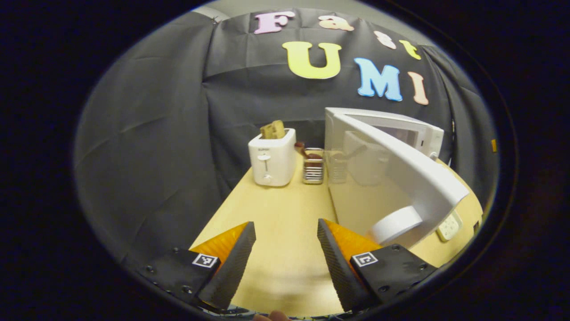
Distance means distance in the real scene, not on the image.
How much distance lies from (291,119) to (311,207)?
59.9 cm

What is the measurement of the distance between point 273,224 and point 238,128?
27.00 inches

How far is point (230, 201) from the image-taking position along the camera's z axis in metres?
0.414

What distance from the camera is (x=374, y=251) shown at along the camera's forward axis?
0.207ft

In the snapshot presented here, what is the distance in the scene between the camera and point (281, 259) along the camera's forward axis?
229mm

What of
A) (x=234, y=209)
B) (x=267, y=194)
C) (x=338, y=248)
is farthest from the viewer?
(x=267, y=194)

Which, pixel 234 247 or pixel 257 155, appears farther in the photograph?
pixel 257 155

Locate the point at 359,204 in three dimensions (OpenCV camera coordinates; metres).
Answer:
(0.124, 0.080, 0.207)

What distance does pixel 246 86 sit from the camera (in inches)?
27.48

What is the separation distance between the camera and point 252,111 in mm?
771

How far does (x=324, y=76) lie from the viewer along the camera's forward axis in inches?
26.60

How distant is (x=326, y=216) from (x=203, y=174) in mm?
722

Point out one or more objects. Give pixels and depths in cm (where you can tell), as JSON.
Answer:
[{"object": "socket strip", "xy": [449, 225]}, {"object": "metal utensil rack", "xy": [313, 169], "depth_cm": 48.7}, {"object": "door", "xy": [414, 178]}, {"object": "white toaster", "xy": [271, 158], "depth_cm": 45.0}]

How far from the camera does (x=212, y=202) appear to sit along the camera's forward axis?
2.613 feet

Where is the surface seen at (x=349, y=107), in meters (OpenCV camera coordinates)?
(0.394, -0.387, 0.755)

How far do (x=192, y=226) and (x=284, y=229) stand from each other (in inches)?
24.93

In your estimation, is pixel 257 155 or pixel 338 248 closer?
pixel 338 248

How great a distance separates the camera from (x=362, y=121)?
0.336 m
